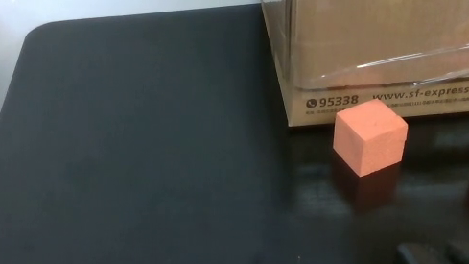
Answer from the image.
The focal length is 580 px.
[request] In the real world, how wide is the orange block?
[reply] Probably around 5.5 cm.
